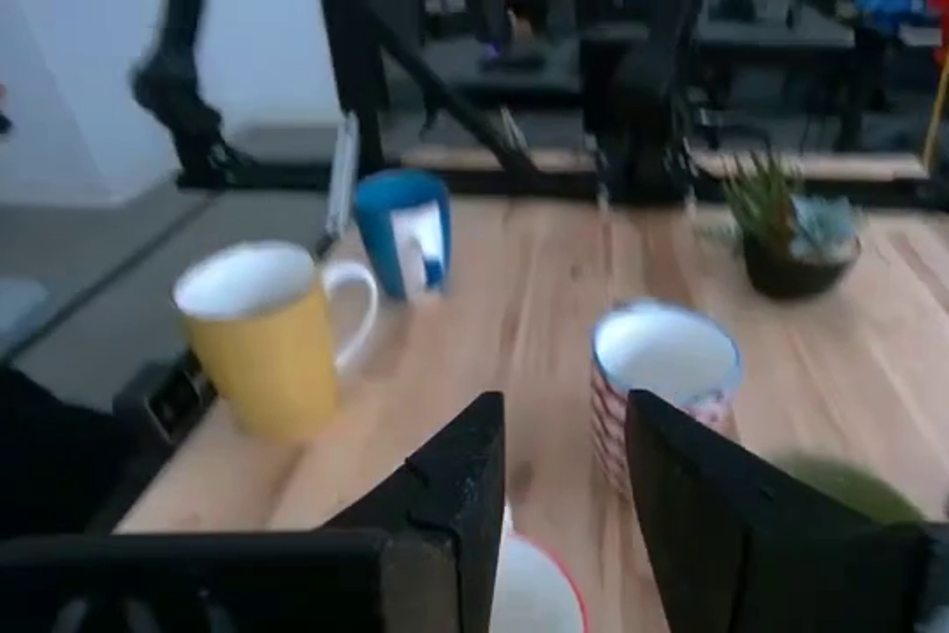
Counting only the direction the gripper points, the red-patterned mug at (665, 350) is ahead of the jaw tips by 0.24 m.
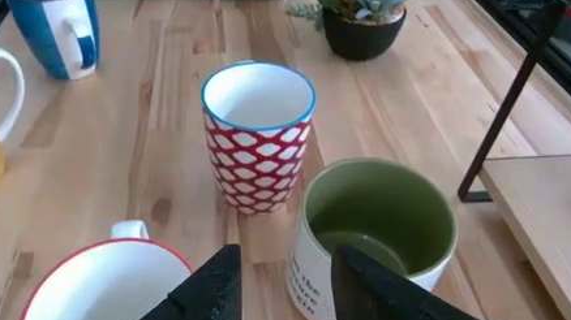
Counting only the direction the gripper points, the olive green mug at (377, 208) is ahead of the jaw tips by 0.20 m.
